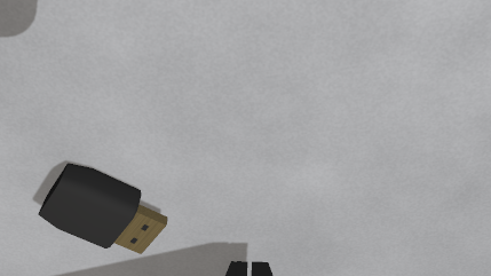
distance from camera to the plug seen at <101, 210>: 12.6 cm.
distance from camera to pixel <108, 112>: 12.1 cm.
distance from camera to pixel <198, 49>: 11.1 cm.
